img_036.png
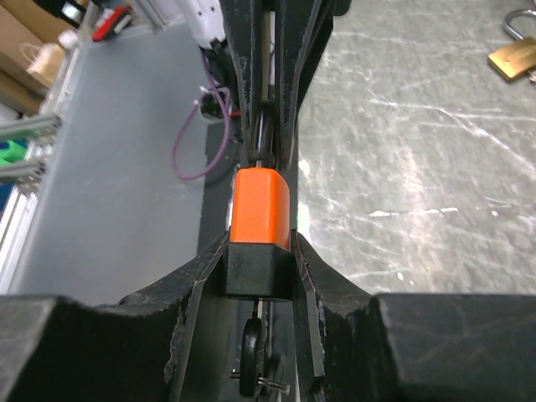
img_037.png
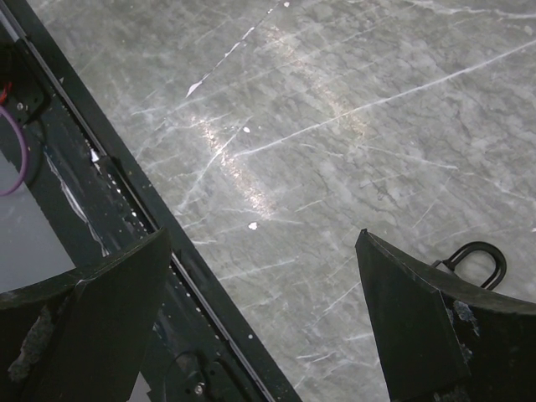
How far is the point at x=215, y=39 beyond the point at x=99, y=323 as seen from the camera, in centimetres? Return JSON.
{"result_cm": 29.0}
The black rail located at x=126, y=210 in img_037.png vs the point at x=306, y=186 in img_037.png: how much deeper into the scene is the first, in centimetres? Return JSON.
{"result_cm": 6.7}
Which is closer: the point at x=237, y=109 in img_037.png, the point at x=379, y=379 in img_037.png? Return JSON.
{"result": "point at x=379, y=379 in img_037.png"}
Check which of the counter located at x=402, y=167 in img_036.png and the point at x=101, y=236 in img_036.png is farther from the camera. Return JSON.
{"result": "point at x=101, y=236 in img_036.png"}
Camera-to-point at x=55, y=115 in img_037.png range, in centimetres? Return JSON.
{"result_cm": 45.1}
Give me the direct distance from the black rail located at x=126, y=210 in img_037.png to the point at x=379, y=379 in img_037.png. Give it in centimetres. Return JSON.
{"result_cm": 34.5}
